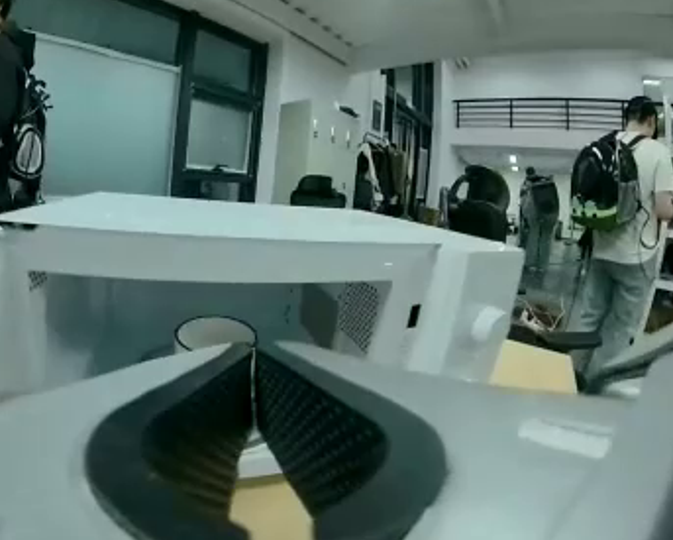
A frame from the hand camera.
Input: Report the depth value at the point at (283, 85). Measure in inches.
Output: 94.3
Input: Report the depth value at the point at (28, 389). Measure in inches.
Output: 5.6
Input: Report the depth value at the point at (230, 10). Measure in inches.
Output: 69.0
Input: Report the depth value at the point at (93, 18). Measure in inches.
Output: 44.5
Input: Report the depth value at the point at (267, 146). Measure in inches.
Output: 99.3
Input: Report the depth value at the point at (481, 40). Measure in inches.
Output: 94.1
